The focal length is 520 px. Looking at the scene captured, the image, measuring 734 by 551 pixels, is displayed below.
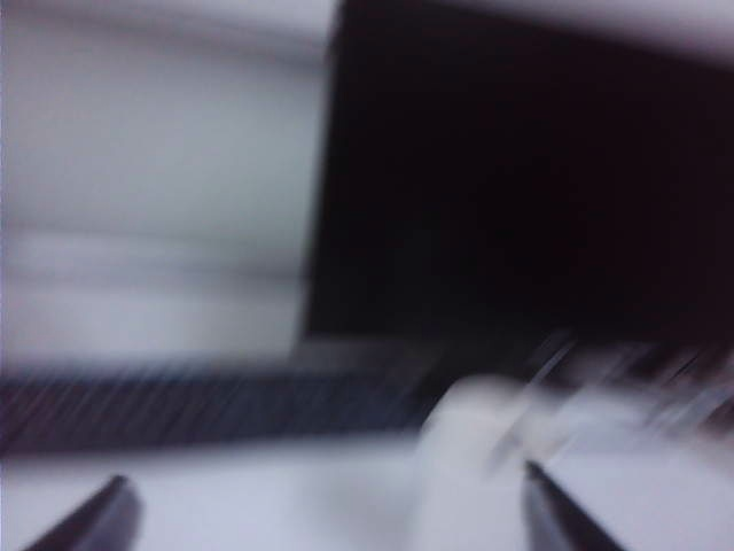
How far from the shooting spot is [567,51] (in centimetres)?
47.4

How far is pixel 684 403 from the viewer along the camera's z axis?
0.76 m

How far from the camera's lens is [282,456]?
19.37 inches

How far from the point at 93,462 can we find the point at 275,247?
31.2 cm

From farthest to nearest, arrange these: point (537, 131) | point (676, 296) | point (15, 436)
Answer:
point (676, 296) → point (537, 131) → point (15, 436)

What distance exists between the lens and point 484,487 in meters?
0.30

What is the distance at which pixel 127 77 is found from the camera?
1.814 ft

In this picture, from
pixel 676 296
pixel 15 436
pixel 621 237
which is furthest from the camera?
pixel 676 296

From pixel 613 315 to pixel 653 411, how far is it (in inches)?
8.39

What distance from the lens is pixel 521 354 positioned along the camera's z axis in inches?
22.56

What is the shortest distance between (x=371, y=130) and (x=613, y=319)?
0.35 metres

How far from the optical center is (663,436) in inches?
25.54

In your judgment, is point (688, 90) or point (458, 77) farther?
point (688, 90)

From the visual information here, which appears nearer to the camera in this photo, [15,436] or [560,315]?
[15,436]

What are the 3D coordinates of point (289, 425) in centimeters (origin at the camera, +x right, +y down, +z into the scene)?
(-8.3, 14.2, 49.7)

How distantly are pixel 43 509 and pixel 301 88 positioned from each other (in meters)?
0.47

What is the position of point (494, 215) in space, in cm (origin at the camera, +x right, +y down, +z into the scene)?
(11.6, -6.1, 51.2)

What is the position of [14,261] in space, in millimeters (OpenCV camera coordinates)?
(-400, -17, 577)

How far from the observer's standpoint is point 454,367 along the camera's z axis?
646mm

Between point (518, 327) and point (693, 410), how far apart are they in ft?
1.27

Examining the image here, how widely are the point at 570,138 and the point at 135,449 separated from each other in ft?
1.58

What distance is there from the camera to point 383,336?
52.3cm

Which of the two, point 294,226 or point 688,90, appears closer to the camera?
point 688,90
